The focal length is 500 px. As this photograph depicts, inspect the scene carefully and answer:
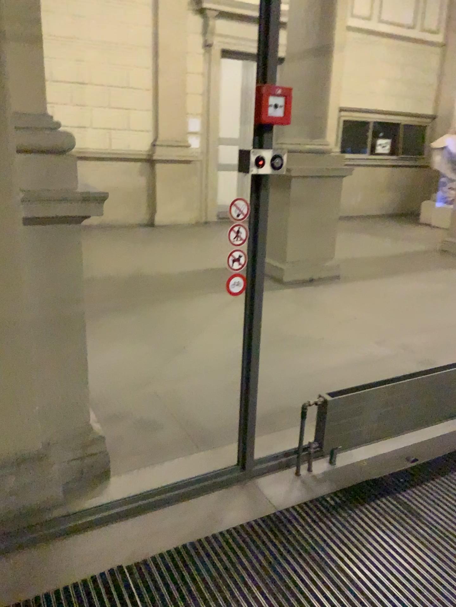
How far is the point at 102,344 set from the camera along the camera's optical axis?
390 cm

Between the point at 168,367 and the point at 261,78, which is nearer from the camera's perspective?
the point at 261,78

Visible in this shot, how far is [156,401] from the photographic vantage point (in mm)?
3113

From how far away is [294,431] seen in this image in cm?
282

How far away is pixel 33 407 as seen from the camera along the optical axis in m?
2.12

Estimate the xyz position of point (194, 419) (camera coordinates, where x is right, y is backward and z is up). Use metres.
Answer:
(-0.19, -2.92, -0.71)

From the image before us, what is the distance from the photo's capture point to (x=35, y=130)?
6.27 ft

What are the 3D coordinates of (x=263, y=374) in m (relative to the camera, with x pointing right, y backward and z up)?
(0.25, -3.44, -0.53)

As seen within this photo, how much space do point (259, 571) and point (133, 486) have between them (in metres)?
0.71

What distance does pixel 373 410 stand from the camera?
2543mm

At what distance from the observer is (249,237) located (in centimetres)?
208

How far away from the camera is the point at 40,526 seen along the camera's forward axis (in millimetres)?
2014

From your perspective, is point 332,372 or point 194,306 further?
point 194,306

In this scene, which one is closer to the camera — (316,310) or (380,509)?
(380,509)

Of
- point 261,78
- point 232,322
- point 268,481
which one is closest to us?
point 261,78

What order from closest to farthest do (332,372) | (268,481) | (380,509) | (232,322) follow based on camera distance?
(380,509)
(268,481)
(332,372)
(232,322)

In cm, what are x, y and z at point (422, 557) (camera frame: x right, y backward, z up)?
(76, -196, -101)

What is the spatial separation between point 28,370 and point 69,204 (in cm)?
70

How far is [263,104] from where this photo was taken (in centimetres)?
189

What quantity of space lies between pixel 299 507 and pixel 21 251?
1.58 meters

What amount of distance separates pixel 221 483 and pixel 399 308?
3272 millimetres

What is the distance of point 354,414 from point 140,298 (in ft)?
9.72

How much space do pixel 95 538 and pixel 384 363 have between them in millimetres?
2473
